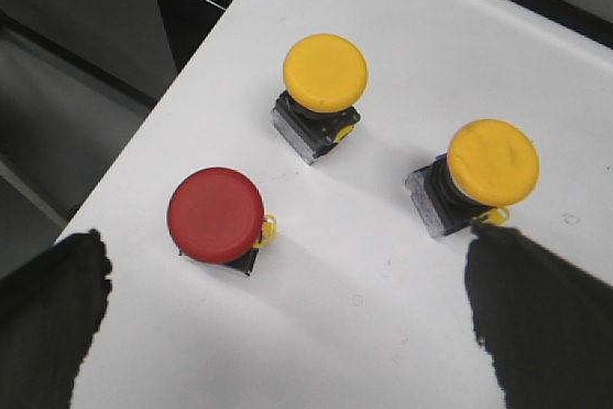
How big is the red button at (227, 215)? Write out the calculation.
Physical span ~ 3.7 cm
Edge pixels: (167, 215), (263, 215)
Span in pixels = 263 - 167 = 96 px
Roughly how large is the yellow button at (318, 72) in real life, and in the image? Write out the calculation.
Physical span ~ 3.6 cm
Edge pixels: (284, 72), (367, 72)
Span in pixels = 367 - 284 = 83 px
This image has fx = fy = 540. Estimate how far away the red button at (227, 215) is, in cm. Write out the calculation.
Depth = focal length * physical span / span in pixels = 540 * 3.7 / 96 = 20.8 cm
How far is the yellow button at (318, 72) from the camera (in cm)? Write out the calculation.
Depth = focal length * physical span / span in pixels = 540 * 3.6 / 83 = 23.4 cm
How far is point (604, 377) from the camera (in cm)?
6.8
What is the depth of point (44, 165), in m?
1.04
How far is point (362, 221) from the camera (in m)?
0.29
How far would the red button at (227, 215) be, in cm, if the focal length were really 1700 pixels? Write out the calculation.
Depth = focal length * physical span / span in pixels = 1700 * 3.7 / 96 = 65.5 cm
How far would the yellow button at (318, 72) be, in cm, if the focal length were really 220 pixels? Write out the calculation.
Depth = focal length * physical span / span in pixels = 220 * 3.6 / 83 = 9.5 cm
